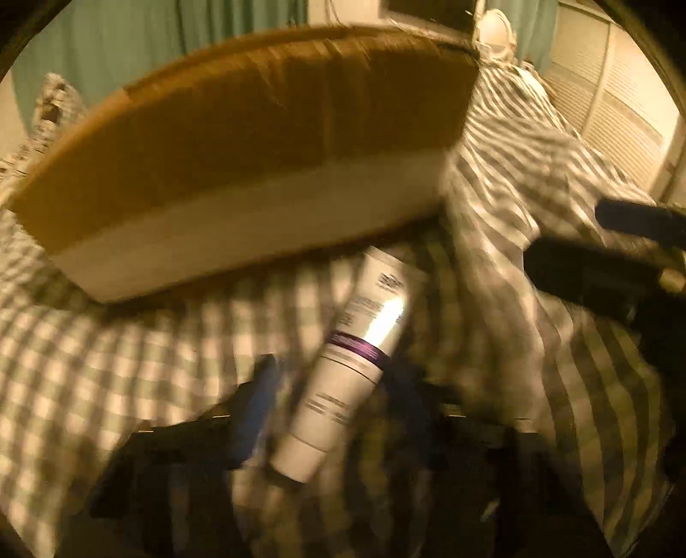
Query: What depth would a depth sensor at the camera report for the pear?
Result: Pear not found
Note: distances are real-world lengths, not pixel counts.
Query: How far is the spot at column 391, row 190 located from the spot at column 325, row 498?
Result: 13.0 centimeters
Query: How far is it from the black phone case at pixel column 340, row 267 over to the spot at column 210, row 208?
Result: Not in the image
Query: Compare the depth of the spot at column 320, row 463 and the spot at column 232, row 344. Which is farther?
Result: The spot at column 232, row 344
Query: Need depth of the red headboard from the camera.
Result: Red headboard not found
